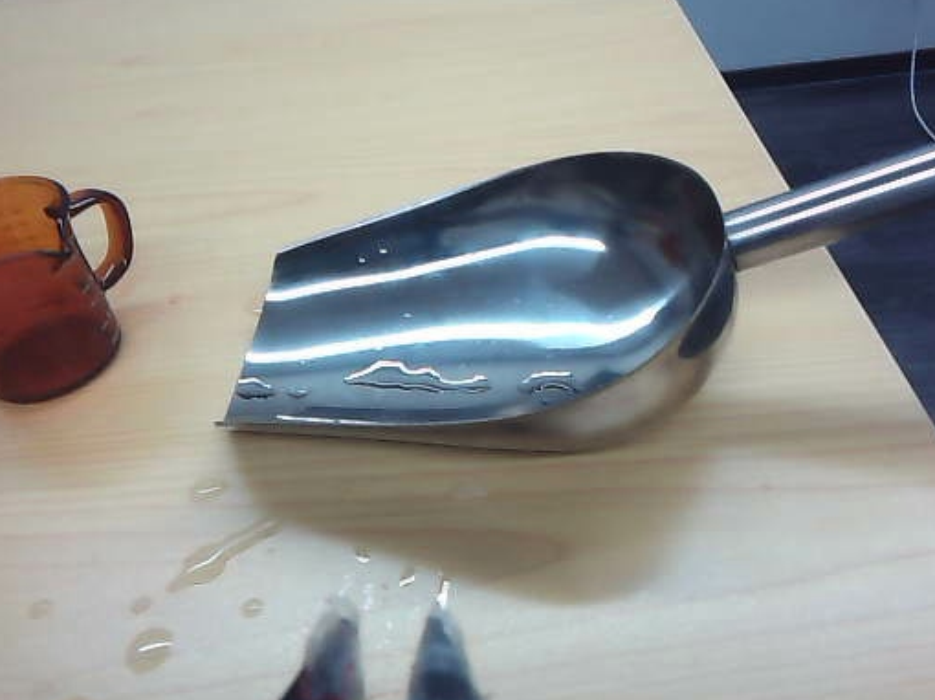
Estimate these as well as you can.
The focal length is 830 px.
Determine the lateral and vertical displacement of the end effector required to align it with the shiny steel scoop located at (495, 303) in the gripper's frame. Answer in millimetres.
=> right by 14 mm / down by 67 mm
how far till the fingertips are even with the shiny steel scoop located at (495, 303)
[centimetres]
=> about 18.4 cm
